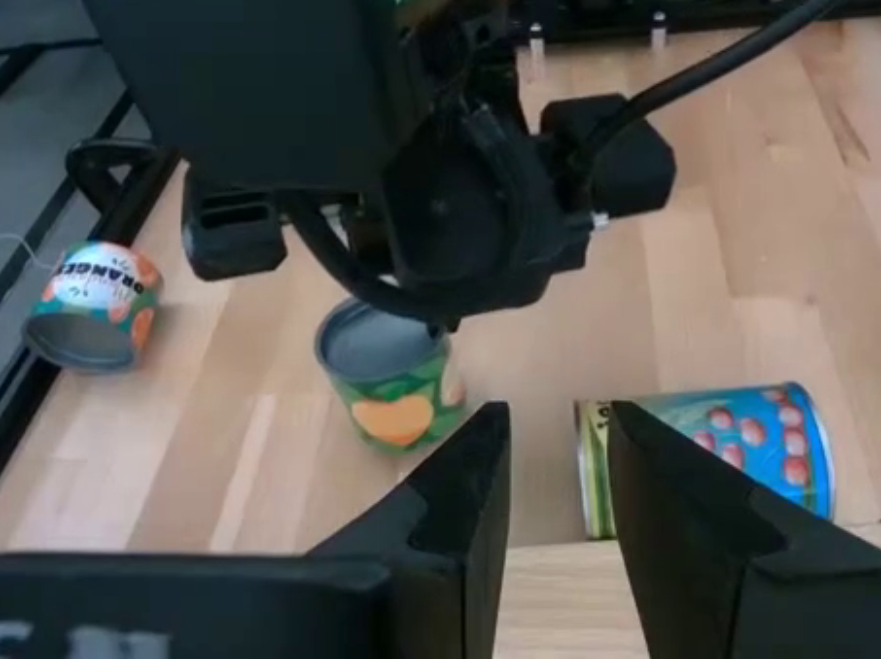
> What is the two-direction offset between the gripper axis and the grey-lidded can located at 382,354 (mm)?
65mm to the left, 63mm down
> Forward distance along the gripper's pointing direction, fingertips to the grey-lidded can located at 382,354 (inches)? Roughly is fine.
7in
